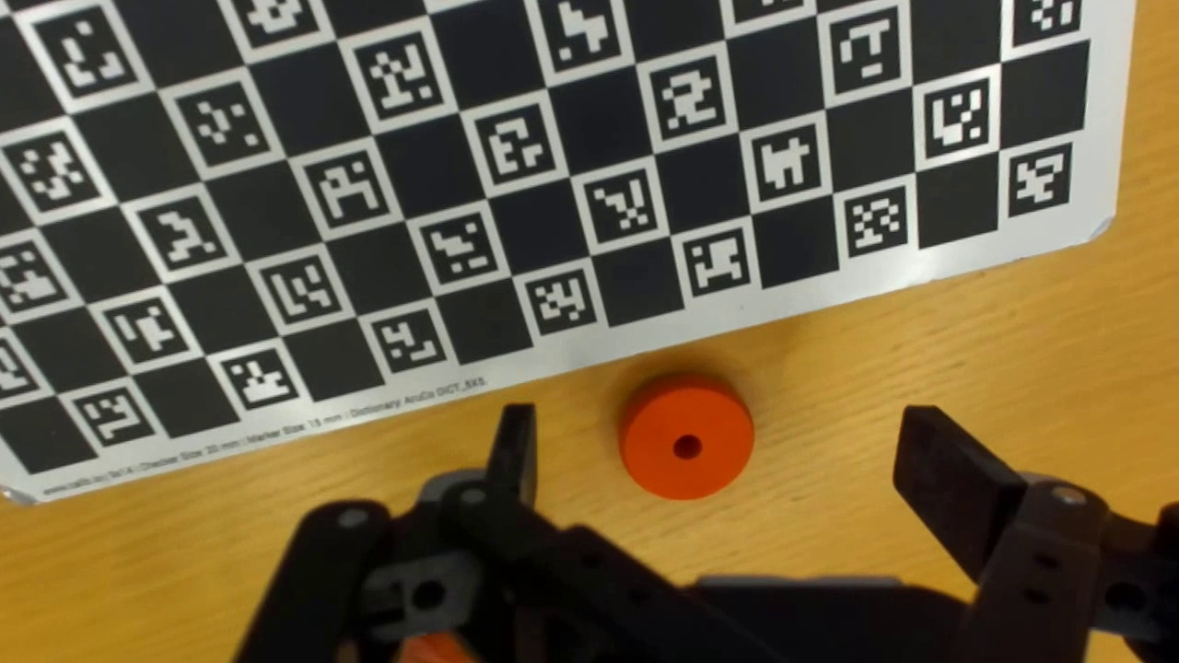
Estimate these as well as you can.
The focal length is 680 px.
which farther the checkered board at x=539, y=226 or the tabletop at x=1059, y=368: the tabletop
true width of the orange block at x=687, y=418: 1.5 in
